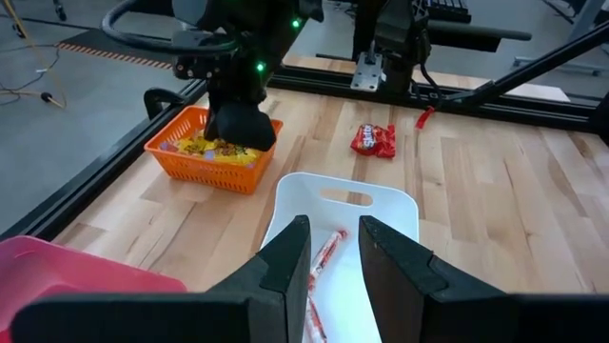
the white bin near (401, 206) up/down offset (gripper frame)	7.9 centimetres down
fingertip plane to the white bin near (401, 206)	18.1 centimetres
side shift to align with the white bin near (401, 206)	8.3 centimetres to the right
